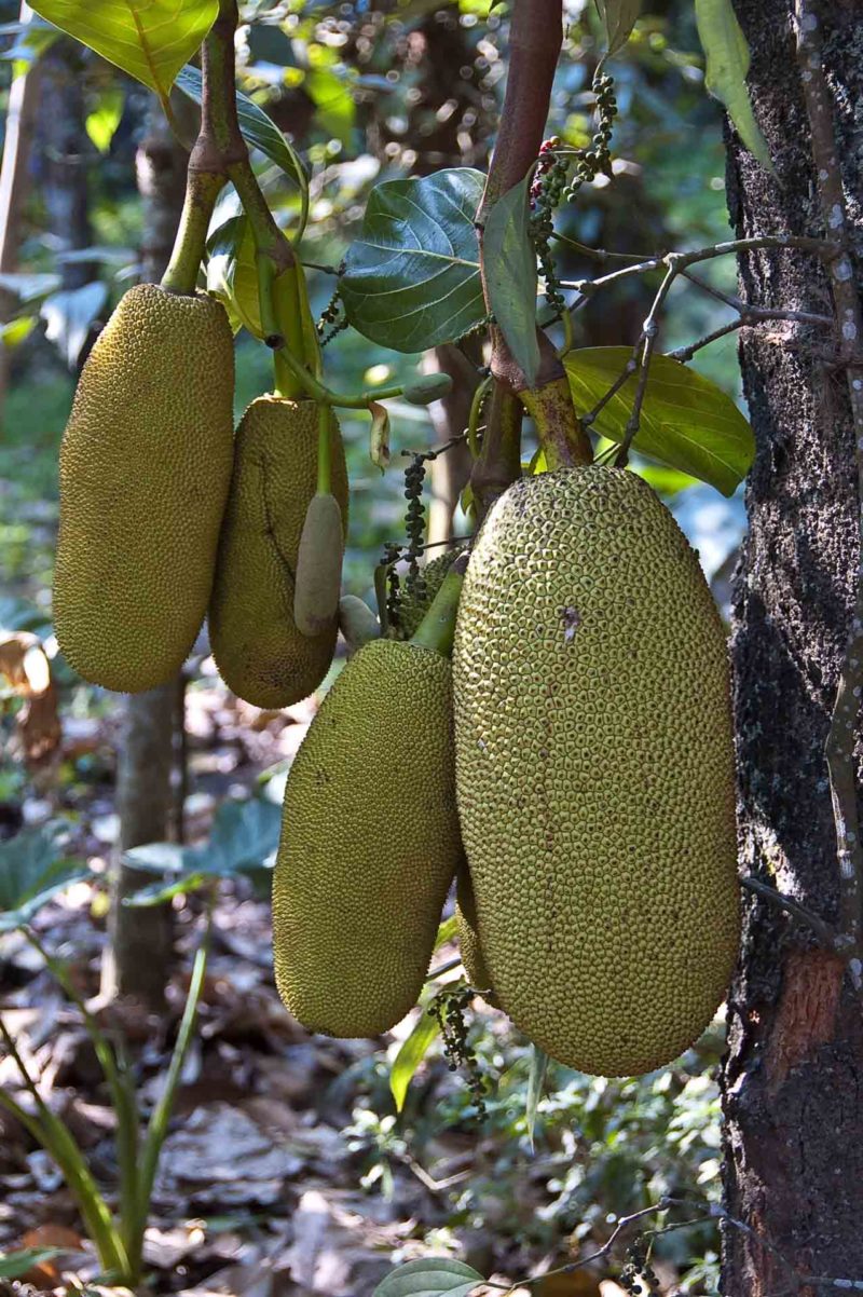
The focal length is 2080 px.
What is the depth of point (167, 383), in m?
1.716
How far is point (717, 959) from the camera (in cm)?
152.3
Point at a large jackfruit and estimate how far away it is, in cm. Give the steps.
Position in the image: (599, 772)
Edge pixels: (573, 470), (619, 1073)
Apparent size = √((619 - 573)² + (1073 - 470)²) = 605 px
Real size ≈ 44.0 cm
Distance = focal length · real size / apparent size = 2080 · 44.0 / 605 = 151.3 cm
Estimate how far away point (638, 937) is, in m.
1.497
